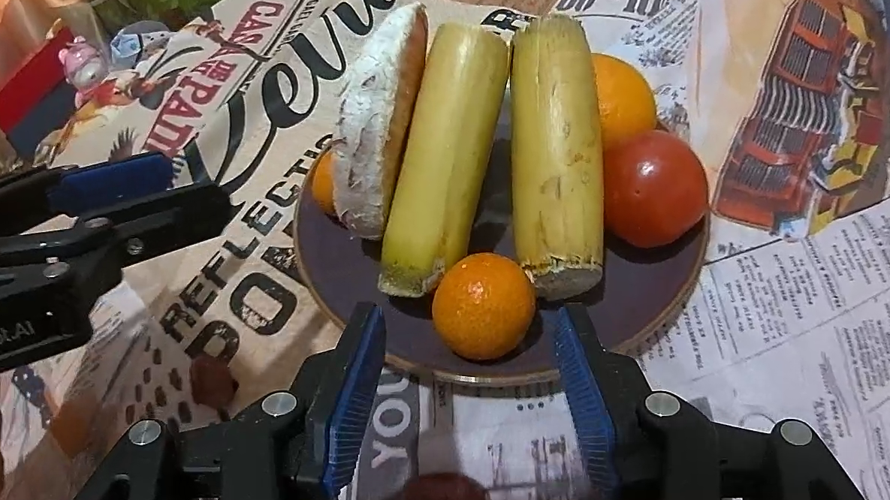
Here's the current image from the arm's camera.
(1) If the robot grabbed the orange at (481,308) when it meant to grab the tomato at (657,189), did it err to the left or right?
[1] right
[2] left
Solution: [2]
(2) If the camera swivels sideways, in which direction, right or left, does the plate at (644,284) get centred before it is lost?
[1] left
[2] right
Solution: [2]
